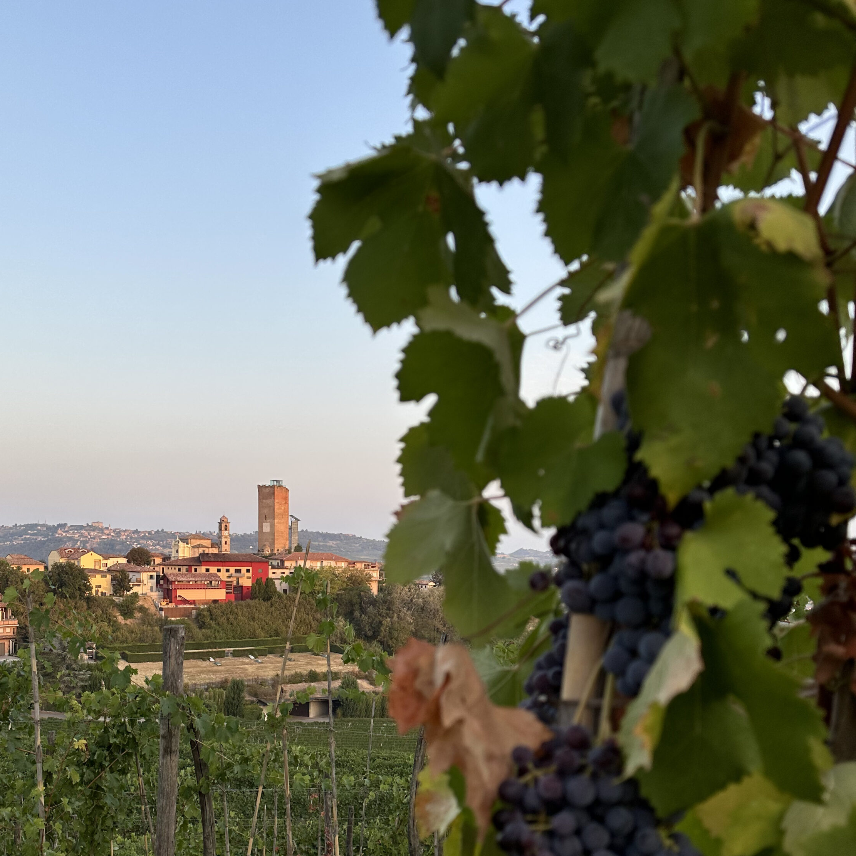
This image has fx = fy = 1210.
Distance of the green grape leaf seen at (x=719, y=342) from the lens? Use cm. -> 64.4 centimetres
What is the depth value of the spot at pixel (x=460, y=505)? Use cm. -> 71.5 centimetres
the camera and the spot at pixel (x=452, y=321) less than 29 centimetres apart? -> No
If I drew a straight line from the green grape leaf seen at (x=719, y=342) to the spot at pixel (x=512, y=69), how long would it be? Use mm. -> 192 millimetres
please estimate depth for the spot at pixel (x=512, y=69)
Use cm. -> 67.2 centimetres
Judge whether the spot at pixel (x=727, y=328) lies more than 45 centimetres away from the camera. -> Yes
